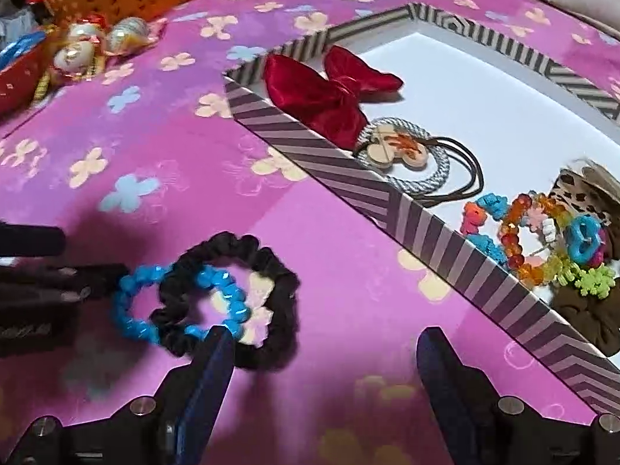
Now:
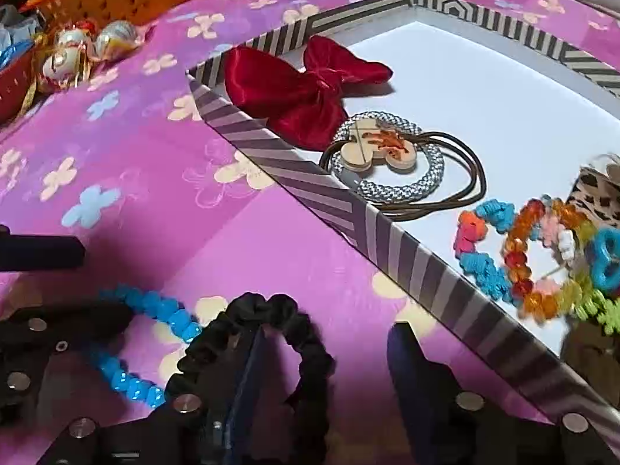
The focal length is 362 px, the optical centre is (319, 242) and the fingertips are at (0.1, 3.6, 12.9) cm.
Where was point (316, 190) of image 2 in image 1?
[354, 182]
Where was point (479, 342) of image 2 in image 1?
[485, 302]
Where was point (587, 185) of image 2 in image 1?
[565, 183]
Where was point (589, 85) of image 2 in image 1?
[569, 97]
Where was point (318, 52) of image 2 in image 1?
[338, 62]
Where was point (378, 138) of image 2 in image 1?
[397, 140]
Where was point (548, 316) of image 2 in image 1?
[537, 283]
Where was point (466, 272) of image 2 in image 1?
[476, 247]
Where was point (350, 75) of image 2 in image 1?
[367, 84]
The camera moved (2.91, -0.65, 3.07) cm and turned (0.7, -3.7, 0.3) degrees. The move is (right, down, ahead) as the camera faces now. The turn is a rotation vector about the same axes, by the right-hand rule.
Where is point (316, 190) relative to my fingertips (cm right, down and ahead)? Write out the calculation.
Match in image 1: (354, 182)
Lens distortion: small
Corrected for the turn = (354, 182) rotated by (-0.7, 3.7, -0.3) degrees = (377, 186)
Parallax in x = 377 − 316 = 61 px
Pixels from centre = 377 − 319 = 58 px
Depth = (focal length × move right − pixels from centre × move ahead) ÷ parallax = (362 × 2.91 − 58 × 3.07) ÷ 61 = (1053.42 − 178.06) ÷ 61 = 875.36 ÷ 61 = 14.4 cm
Right of the camera = (x − centre x) × depth ÷ focal length = (316 − 319) × 14.4 ÷ 362 = -0.1 cm
Down from the camera = (y − centre y) × depth ÷ focal length = (190 − 242) × 14.4 ÷ 362 = -2.1 cm
Offset = (right, down, depth) − fingertips = (-0.1, -2.1, 14.4) − (0.1, 3.6, 12.9) = (-0.2, -5.7, 1.5) cm
Between the fingers? no
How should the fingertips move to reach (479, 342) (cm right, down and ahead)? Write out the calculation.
Match in image 1: (485, 302)
Lens distortion: too large to triangulate
Estimated depth ≈ 11.1 cm
Right of the camera ≈ 5.4 cm
Down from the camera ≈ 3.4 cm
Offset = (right, down, depth) − fingertips = (5.4, 3.4, 11.1) − (0.1, 3.6, 12.9) = (5.3, -0.2, -1.8) cm
Between the fingers? no
